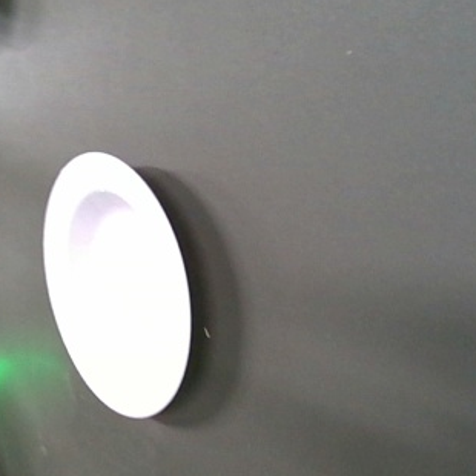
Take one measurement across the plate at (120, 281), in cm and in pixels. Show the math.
Real span ≈ 21.5 cm
Edges: (88, 152), (147, 417)
Span in the image = √((147 - 88)² + (417 - 152)²) = 271 px
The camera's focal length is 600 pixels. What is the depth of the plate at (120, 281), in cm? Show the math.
Distance = focal length · real span / span in the image = 600 · 21.5 / 271 = 47.6 cm
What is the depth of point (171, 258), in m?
0.42
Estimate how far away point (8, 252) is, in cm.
72.7
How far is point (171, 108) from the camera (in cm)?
43.1
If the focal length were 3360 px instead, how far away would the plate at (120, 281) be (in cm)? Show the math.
Distance = focal length · real span / span in the image = 3360 · 21.5 / 271 = 266.6 cm
